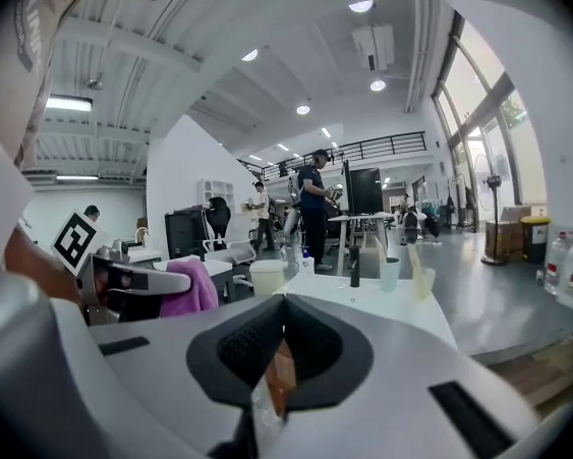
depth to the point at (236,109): 514 centimeters.
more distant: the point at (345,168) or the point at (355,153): The point at (355,153).
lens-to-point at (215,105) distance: 472 centimeters.
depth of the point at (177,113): 155 centimeters.
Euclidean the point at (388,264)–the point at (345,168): 92 centimeters.
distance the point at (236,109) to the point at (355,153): 525 centimeters.
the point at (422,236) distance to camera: 294 centimeters.
